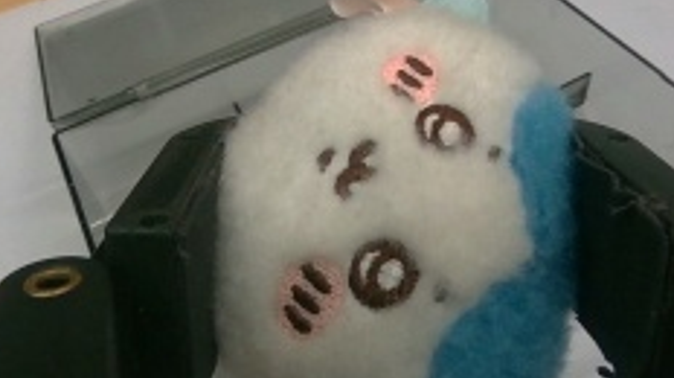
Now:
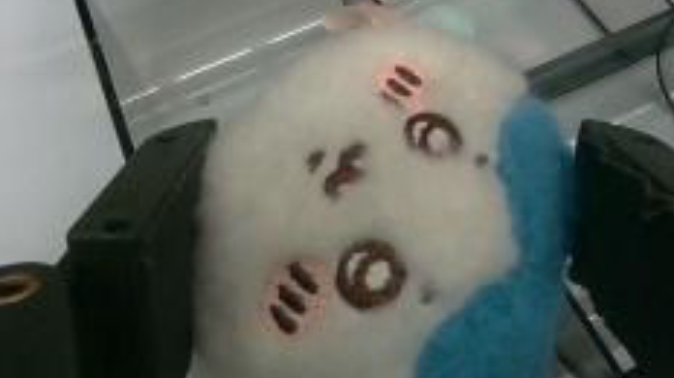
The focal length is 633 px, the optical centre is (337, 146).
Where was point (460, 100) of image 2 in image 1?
moved
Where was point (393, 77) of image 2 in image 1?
moved
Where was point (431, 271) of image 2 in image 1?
moved
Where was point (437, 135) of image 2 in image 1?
moved
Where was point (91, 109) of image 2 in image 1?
[67, 233]
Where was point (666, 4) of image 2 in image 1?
hidden
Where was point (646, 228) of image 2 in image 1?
on the gripper
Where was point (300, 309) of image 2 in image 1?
moved
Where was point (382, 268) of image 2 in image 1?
moved
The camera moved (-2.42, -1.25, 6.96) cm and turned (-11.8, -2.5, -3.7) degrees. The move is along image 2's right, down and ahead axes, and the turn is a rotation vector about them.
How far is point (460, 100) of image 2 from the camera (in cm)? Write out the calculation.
In image 1: it moved, so can't triangulate
Depth by eye ≈ 7.9 cm
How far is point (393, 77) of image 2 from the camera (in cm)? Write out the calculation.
In image 1: it moved, so can't triangulate
Depth by eye ≈ 7.9 cm
